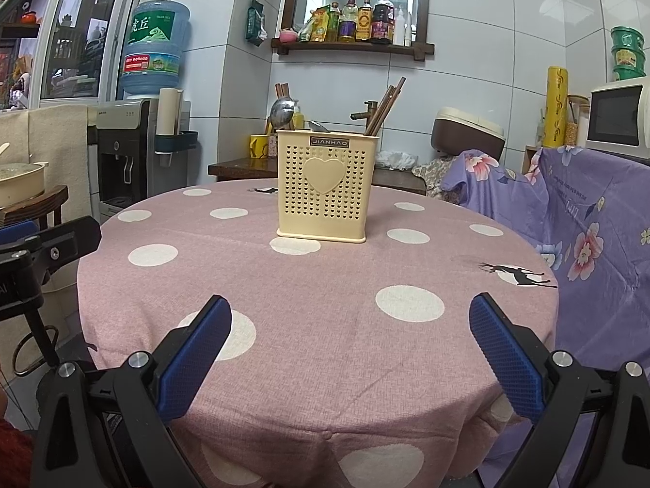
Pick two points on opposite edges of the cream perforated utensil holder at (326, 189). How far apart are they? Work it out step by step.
Physical size ≈ 13.1 cm
Opposite edges: (278, 181), (370, 189)
Size in the image = √((370 − 278)² + (189 − 181)²) = 92 px
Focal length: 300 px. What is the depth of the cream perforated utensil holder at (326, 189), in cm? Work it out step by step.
Distance from the camera = focal length × physical size ÷ size in the image = 300 × 13.1 ÷ 92 = 42.7 cm
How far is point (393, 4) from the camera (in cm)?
113.9
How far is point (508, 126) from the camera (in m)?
1.216
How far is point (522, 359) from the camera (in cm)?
7.0
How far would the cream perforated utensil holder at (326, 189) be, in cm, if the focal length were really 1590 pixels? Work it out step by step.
Distance from the camera = focal length × physical size ÷ size in the image = 1590 × 13.1 ÷ 92 = 226.4 cm
